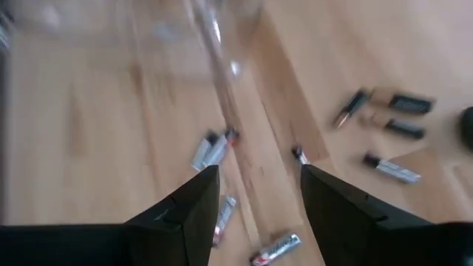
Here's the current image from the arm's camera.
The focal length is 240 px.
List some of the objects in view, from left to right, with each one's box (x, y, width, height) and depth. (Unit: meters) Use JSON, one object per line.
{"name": "clear plastic container", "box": [10, 0, 252, 77], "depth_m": 0.291}
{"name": "silver battery", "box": [251, 233, 51, 33], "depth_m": 0.215}
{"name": "silver battery", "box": [291, 146, 19, 20], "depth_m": 0.234}
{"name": "black and copper battery", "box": [333, 88, 36, 41], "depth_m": 0.224}
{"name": "black and copper battery", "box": [368, 113, 57, 27], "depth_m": 0.213}
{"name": "black and copper battery", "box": [370, 87, 65, 28], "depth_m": 0.225}
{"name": "silver battery", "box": [375, 160, 46, 23], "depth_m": 0.211}

